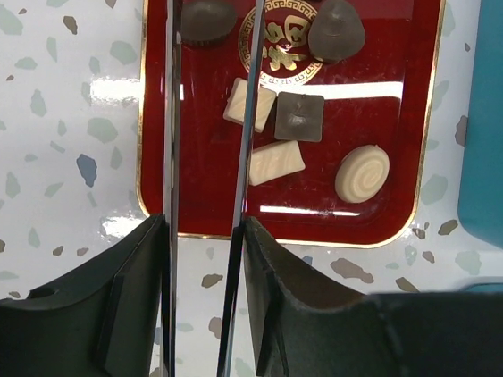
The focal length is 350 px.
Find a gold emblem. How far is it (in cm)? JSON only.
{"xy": [280, 45], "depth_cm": 21.3}
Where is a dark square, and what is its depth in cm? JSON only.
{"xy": [298, 115], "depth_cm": 20.0}
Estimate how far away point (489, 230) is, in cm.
20.1
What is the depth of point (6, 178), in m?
0.23
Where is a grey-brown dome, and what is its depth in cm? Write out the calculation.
Pixel: (336, 30)
Edge pixels: (324, 60), (352, 5)
Size in pixels = √((352 − 324)² + (60 − 5)²) = 62 px
True size ≈ 3.3 cm
Depth = focal length × true size ÷ size in pixels = 350 × 3.3 ÷ 62 = 18.6 cm
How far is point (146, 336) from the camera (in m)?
0.10
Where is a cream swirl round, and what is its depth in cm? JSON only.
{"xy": [361, 174], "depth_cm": 20.8}
